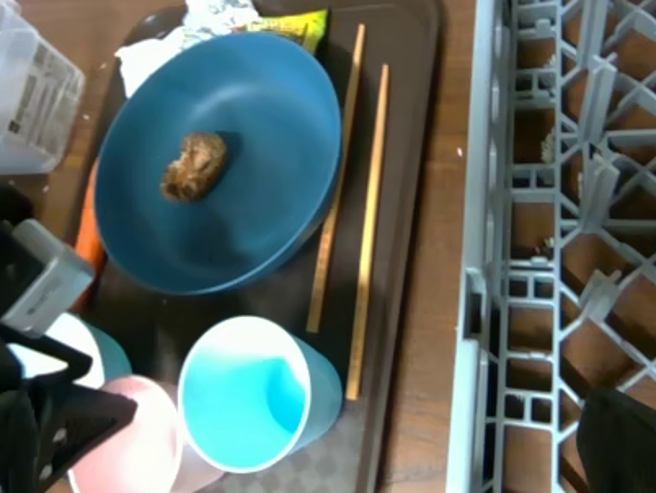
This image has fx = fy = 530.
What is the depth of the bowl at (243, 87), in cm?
40.8
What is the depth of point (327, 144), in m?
0.371
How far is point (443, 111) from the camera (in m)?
0.369
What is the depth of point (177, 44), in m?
0.463
